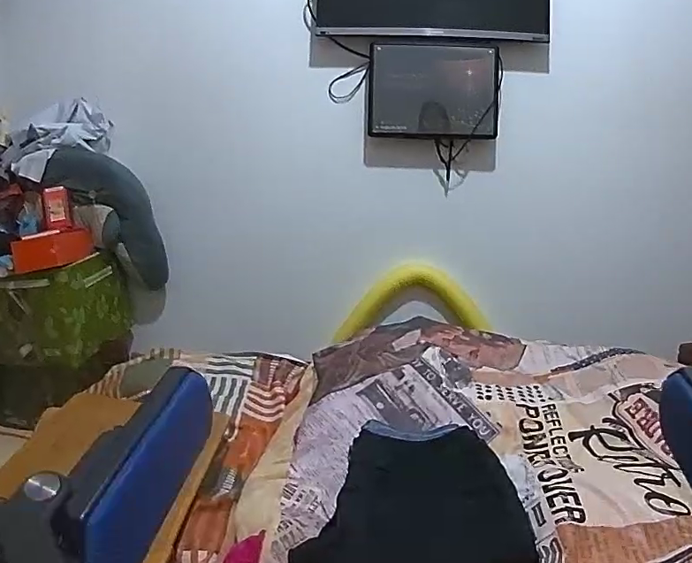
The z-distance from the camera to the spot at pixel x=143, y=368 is 1.2 meters.
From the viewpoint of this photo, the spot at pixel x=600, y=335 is 1.8 meters away.
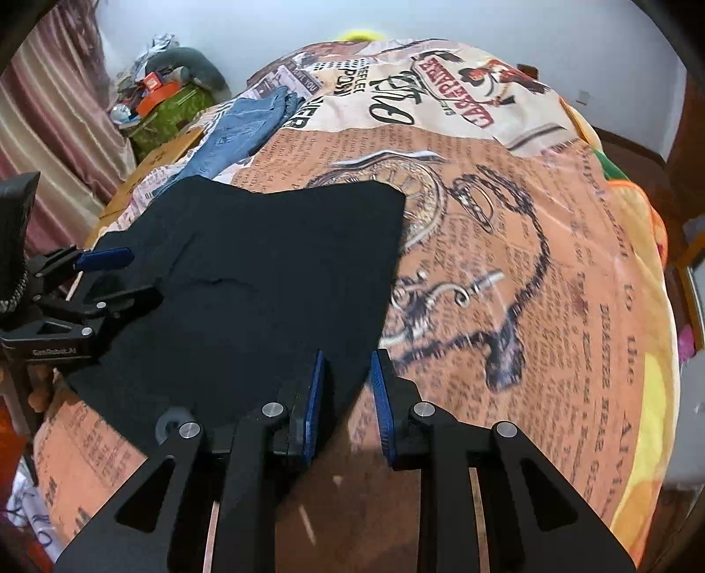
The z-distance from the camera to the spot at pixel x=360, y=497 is 0.1 meters.
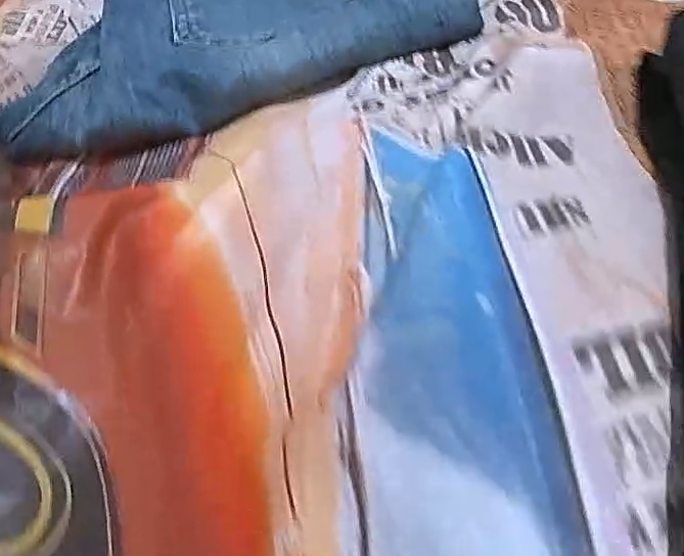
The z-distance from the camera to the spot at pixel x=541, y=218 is 0.2 meters.
